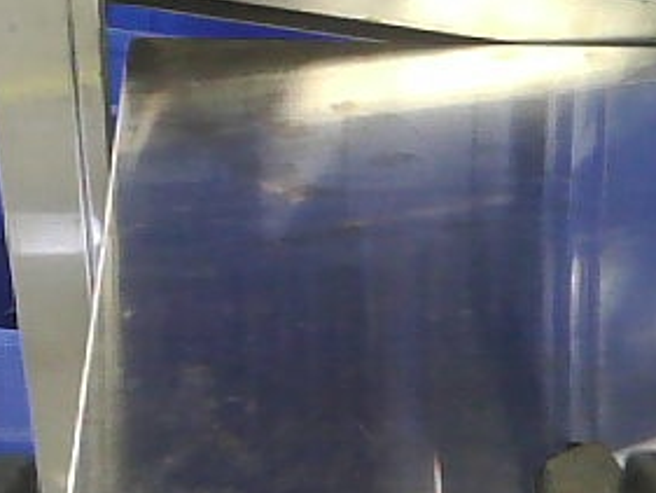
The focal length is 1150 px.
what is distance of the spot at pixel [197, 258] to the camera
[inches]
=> 19.3 in
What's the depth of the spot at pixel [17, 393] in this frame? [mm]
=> 932 mm
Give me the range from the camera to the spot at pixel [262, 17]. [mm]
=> 656 mm
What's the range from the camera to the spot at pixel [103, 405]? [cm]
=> 41.9 cm
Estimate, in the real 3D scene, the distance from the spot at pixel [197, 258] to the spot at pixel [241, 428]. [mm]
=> 102 mm
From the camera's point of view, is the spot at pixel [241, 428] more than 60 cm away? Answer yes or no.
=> no
